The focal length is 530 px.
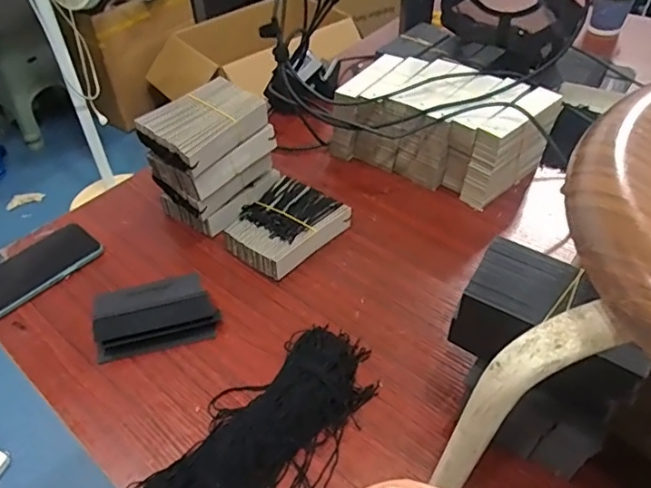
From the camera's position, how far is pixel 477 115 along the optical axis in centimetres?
66.0

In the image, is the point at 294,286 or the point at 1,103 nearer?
the point at 294,286

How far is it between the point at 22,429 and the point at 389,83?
117.4cm

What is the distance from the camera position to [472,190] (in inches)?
27.43

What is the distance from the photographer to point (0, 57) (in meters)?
1.860

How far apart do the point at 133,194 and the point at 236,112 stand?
0.634ft

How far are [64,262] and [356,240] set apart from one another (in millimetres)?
359

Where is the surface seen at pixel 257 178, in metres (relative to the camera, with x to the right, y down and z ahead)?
(-0.091, -0.085, 0.685)

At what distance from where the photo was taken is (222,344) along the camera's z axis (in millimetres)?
548

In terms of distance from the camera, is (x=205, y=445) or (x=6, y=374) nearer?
(x=205, y=445)

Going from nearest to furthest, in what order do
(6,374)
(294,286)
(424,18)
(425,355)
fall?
(425,355) → (294,286) → (424,18) → (6,374)

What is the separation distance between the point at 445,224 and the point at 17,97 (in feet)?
6.588

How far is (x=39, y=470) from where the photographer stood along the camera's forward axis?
1.156m

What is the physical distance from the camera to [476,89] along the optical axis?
71.3cm

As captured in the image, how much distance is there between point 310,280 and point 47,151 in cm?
202.0

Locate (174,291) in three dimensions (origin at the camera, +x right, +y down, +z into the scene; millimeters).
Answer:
(-175, 55, 594)

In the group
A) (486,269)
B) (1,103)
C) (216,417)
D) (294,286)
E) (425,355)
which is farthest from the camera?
(1,103)

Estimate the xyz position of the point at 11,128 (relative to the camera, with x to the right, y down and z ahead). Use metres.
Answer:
(-1.314, -0.484, 2.100)

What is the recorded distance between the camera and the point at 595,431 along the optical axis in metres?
0.408

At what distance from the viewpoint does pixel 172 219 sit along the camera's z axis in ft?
2.278

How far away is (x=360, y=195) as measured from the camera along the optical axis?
2.382 feet

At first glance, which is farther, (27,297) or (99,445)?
(27,297)

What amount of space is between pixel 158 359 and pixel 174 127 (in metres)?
0.263
